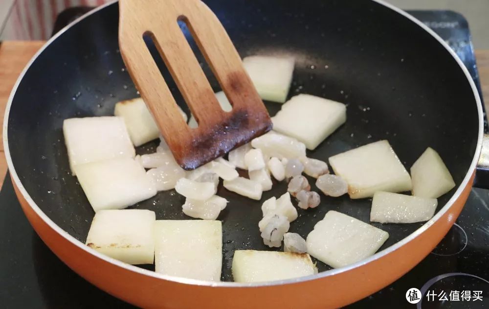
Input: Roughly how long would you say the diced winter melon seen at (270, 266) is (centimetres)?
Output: 3.9 cm
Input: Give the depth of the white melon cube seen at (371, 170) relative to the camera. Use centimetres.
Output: 42.5 cm
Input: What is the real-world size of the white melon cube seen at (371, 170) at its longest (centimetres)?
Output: 4.5 cm
